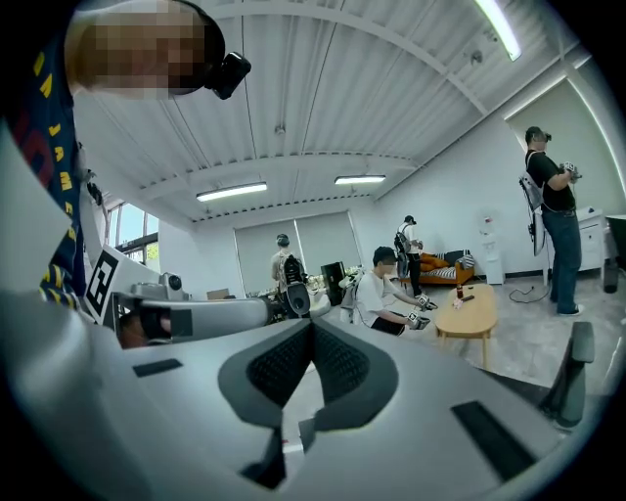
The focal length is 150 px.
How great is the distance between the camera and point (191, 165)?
1661mm

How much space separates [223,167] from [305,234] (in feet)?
9.000

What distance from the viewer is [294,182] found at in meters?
3.023

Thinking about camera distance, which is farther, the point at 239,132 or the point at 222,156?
the point at 222,156

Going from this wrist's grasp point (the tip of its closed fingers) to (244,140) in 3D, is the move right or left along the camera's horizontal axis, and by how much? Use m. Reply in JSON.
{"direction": "left", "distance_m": 0.916}

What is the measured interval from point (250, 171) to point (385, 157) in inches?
103.16

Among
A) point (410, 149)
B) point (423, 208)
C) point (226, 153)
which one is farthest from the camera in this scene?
point (423, 208)

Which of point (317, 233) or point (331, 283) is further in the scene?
point (317, 233)

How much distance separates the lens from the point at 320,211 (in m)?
4.321

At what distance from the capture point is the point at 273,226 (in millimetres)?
4099

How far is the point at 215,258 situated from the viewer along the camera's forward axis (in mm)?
3542

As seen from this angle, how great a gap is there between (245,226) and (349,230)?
3.122 meters

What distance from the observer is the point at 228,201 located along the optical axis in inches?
119.06

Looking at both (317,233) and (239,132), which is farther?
(317,233)

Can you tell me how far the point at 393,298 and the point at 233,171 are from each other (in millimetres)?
3826

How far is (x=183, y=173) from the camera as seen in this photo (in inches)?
64.91

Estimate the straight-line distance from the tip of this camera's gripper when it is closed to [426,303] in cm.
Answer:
163.0

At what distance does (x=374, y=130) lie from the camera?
6.119 feet

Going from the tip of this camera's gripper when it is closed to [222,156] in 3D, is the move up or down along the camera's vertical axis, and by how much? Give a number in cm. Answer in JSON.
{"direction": "up", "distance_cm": 136.2}

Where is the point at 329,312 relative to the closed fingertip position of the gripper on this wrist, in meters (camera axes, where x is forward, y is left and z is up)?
(3.059, -0.368, -1.452)

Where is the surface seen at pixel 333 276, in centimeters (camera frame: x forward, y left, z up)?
(368.2, -50.4, -76.4)

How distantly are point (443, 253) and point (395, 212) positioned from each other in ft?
5.808

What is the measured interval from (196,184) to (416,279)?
4.386 m

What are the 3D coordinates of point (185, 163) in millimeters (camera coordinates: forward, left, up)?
(1572, 1865, 1205)

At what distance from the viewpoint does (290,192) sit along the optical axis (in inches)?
133.58

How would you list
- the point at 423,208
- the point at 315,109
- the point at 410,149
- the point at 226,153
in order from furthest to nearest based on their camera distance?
the point at 423,208 → the point at 410,149 → the point at 226,153 → the point at 315,109

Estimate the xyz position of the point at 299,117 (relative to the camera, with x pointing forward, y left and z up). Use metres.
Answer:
(1.483, 0.167, 1.598)
